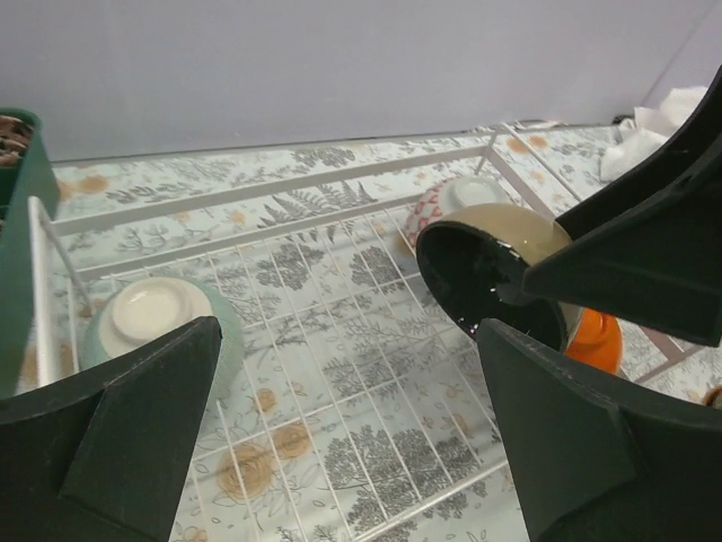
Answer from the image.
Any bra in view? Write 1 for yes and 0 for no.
0
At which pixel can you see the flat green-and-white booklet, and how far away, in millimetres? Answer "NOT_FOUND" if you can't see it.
NOT_FOUND
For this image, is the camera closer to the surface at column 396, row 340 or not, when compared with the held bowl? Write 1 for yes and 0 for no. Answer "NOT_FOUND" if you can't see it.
0
